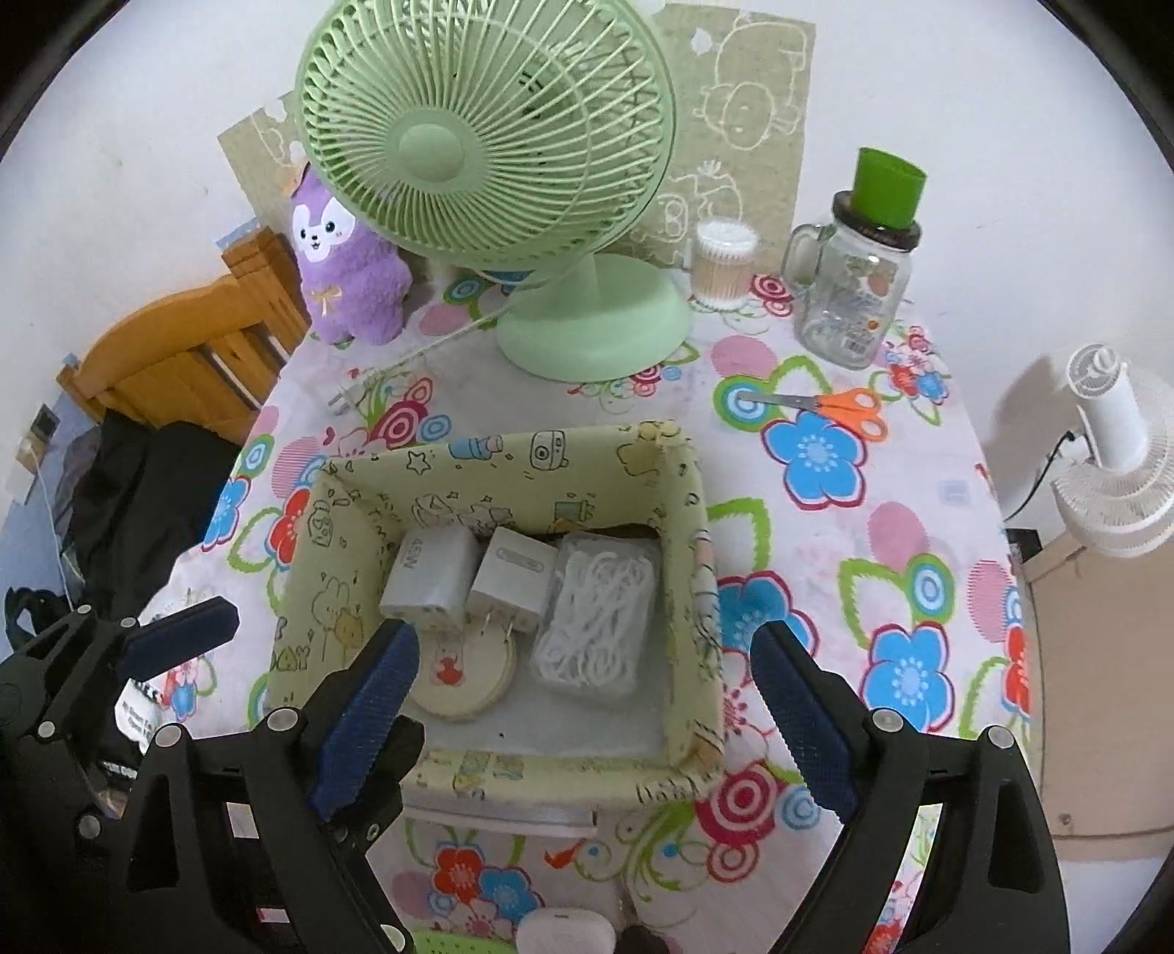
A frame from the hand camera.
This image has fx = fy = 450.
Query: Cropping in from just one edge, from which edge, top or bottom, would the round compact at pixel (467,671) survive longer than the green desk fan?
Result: top
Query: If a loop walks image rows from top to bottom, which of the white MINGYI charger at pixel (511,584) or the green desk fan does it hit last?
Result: the white MINGYI charger
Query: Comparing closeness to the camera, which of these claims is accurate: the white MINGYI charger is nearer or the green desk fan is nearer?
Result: the green desk fan is nearer
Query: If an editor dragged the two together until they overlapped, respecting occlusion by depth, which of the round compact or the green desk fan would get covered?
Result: the round compact
